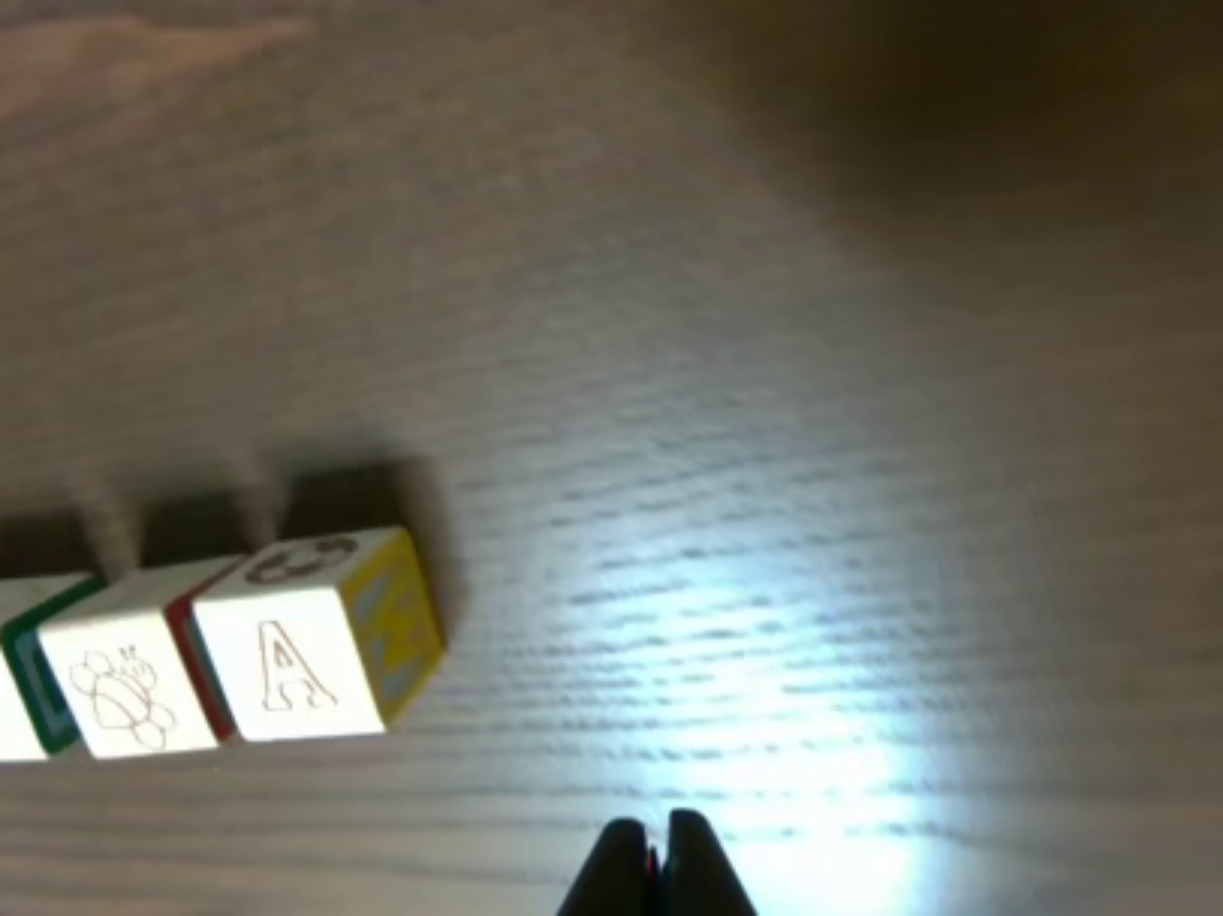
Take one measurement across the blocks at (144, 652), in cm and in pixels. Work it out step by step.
Physical size ≈ 3.6 cm
Edges: (135, 575), (157, 751)
Size in the image = √((157 - 135)² + (751 - 575)²) = 177 px
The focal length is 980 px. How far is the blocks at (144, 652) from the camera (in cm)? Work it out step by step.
Depth = focal length · physical size / size in the image = 980 · 3.6 / 177 = 19.9 cm
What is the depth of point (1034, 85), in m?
0.144
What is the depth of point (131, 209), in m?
0.182
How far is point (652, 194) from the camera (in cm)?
16.1
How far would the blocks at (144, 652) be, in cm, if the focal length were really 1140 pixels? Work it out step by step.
Depth = focal length · physical size / size in the image = 1140 · 3.6 / 177 = 23.2 cm
